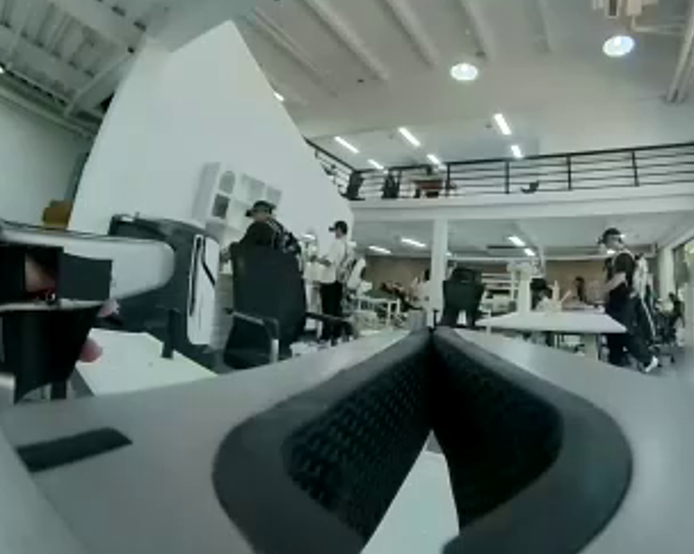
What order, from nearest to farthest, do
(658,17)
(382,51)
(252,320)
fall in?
1. (252,320)
2. (658,17)
3. (382,51)

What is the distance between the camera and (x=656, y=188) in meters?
4.160

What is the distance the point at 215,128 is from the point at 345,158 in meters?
4.919

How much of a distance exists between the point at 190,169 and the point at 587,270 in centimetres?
705.6

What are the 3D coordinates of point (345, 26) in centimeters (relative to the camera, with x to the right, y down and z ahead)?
(-26.0, -475.4, 557.8)

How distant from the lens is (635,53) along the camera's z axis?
152.62 inches

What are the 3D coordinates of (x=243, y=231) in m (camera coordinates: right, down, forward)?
(-1.180, -0.478, 4.001)

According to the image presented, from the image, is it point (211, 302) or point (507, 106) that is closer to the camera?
point (211, 302)

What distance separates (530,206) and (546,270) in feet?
6.045

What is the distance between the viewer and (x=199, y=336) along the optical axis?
2.552 m

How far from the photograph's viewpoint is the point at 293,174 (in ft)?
15.811

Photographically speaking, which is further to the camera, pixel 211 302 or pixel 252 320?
pixel 211 302

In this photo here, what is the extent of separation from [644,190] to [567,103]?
2.192 meters

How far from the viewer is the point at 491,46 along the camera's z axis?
5.234 metres

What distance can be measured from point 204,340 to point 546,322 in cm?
223.9

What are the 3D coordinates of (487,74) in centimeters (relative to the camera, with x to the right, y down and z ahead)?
(274.5, -403.7, 570.4)

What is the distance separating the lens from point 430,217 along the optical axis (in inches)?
262.15

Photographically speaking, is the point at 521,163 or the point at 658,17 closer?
the point at 658,17

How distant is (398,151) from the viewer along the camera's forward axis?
7.426 meters

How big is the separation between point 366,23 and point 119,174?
557.7 centimetres

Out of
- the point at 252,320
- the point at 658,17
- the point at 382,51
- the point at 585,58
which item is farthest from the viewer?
the point at 382,51

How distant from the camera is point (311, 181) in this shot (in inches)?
204.43

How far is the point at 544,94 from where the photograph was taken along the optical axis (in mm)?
5123
